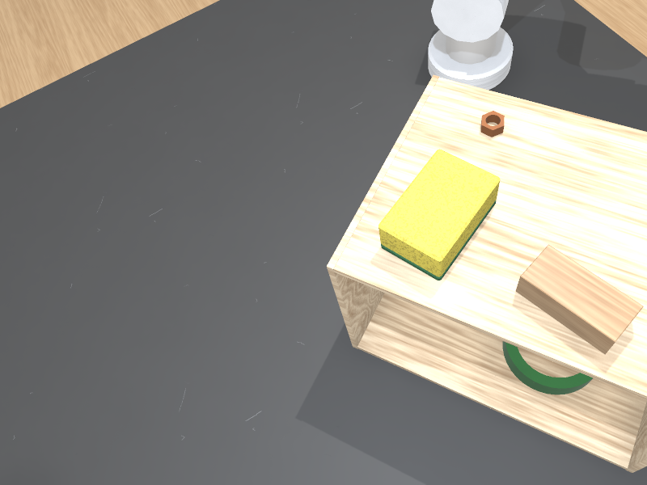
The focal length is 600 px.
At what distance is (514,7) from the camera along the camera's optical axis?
2.886ft

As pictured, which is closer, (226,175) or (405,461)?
(405,461)

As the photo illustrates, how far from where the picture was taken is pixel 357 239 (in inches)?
19.65

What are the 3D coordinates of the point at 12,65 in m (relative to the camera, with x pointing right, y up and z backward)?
(-1.125, 0.639, -2.153)

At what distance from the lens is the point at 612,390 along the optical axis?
59.6 centimetres

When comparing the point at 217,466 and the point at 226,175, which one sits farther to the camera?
the point at 226,175

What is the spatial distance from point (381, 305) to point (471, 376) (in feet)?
0.409

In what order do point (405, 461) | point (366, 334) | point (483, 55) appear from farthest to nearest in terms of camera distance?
1. point (483, 55)
2. point (366, 334)
3. point (405, 461)

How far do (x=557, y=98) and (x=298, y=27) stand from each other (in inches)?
15.87

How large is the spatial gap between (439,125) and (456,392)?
0.277 metres

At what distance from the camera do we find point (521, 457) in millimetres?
585

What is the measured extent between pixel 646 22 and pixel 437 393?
66.05 inches

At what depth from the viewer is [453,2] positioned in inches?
27.59

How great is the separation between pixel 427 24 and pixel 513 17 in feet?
0.406

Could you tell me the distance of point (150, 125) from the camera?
875 millimetres

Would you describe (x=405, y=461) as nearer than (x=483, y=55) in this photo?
Yes

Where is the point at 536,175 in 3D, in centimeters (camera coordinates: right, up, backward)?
(18.0, 5.7, -50.3)

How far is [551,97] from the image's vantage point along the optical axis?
31.13 inches

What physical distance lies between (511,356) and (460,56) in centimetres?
40.6

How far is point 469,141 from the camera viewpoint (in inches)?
20.88

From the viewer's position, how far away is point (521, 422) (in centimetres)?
60.1

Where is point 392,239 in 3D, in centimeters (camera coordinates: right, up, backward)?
(5.4, 0.2, -46.2)

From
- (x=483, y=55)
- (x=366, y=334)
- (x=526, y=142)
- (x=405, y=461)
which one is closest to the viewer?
(x=526, y=142)
